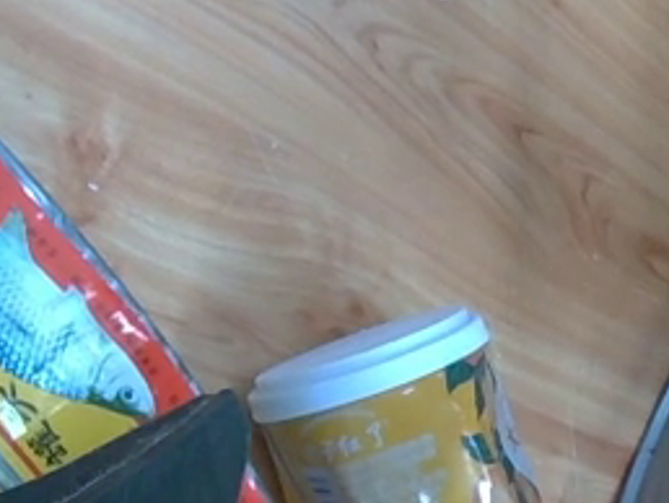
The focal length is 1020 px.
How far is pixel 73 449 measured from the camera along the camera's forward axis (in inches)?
7.59

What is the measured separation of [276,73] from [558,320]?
0.141m

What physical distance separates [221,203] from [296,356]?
0.049 meters

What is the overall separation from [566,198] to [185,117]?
16.3 cm

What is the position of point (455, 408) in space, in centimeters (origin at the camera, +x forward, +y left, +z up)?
(25.4, -3.1, -4.0)

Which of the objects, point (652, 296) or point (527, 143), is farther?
point (652, 296)

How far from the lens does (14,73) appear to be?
0.278 m

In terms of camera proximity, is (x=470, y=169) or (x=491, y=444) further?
(x=470, y=169)

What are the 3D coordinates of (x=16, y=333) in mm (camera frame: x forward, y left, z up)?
(195, 56, -15)

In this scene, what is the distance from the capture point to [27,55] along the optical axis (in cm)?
28.1

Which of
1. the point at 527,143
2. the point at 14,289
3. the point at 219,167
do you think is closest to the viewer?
the point at 14,289

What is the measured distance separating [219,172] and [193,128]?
0.014 metres

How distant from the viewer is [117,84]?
295 mm

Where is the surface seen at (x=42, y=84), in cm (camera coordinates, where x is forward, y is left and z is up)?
(28.2, 7.3, 4.3)

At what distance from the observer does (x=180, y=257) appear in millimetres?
294

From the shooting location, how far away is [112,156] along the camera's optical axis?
0.289 m

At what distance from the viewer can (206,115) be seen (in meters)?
0.308

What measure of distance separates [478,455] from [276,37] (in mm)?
149

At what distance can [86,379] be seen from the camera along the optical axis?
0.654 feet

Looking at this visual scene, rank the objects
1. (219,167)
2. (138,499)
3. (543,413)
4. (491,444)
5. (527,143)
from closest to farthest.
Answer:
(138,499) < (491,444) < (219,167) < (543,413) < (527,143)

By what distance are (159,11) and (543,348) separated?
0.175 metres

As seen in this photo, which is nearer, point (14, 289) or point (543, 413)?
point (14, 289)

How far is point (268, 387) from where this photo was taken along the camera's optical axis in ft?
0.870
